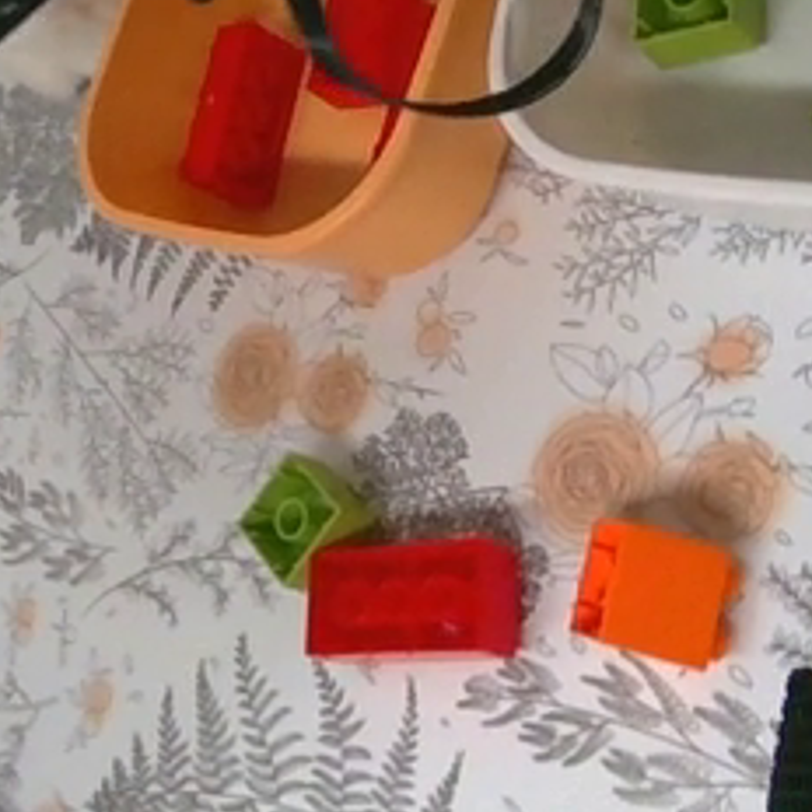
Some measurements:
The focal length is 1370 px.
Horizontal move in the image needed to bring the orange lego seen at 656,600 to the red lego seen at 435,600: left.
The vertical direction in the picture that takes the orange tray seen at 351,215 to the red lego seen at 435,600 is down.
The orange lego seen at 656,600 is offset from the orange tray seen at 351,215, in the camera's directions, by 7.4 centimetres right, 9.7 centimetres down and 6.0 centimetres back.
